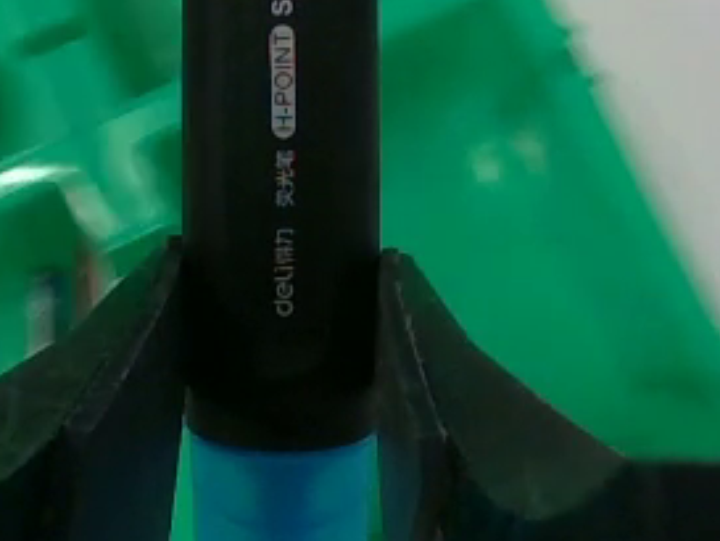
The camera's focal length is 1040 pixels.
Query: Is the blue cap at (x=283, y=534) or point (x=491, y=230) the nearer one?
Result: blue cap at (x=283, y=534)
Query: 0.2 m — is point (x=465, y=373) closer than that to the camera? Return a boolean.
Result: true
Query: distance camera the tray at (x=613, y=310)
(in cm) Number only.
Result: 31.0
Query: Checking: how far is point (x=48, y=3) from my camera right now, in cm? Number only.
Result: 26.9
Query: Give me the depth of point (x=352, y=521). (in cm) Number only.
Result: 14.5
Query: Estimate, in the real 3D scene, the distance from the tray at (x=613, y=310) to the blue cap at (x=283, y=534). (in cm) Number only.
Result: 19.0
